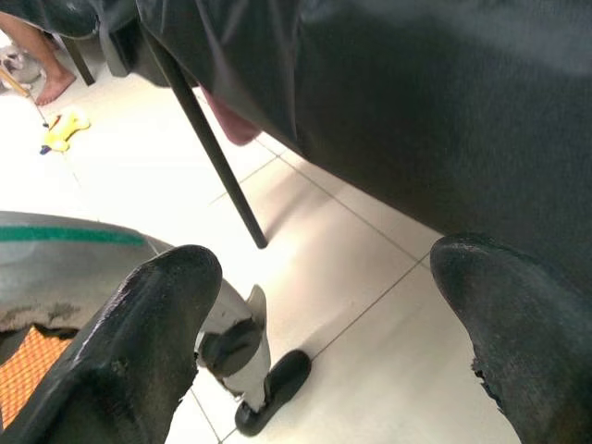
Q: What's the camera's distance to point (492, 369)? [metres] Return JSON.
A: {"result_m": 0.080}
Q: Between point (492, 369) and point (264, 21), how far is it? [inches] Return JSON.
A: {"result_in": 7.0}
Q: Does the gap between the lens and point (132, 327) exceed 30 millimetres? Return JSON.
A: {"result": true}
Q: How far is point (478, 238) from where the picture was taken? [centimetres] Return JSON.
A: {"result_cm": 8.7}
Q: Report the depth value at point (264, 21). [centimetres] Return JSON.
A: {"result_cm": 18.6}
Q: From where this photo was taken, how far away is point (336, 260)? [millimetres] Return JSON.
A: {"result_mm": 833}
